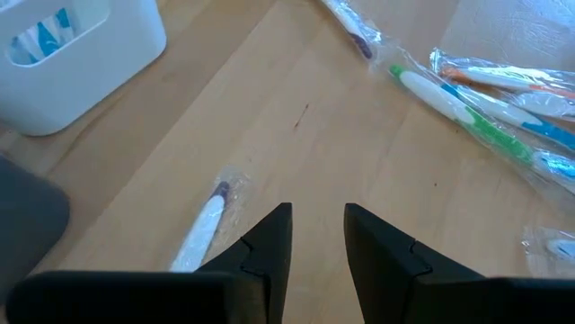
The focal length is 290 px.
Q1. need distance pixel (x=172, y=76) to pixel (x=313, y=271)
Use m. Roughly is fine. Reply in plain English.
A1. Around 0.17 m.

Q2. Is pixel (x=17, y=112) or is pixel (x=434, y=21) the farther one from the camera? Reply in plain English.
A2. Pixel (x=434, y=21) is deeper.

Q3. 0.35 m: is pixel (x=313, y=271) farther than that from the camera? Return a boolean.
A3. false

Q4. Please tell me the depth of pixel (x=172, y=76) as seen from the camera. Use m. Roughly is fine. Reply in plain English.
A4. That's 0.22 m.

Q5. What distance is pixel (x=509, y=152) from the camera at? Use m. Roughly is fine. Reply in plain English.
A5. Depth: 0.20 m.

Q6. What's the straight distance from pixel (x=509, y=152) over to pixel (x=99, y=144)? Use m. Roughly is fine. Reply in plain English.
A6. approx 0.28 m

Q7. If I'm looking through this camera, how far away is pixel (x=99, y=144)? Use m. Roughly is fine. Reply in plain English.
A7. 0.19 m, roughly.

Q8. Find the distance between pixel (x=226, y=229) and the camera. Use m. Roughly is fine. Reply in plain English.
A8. The depth is 0.18 m.

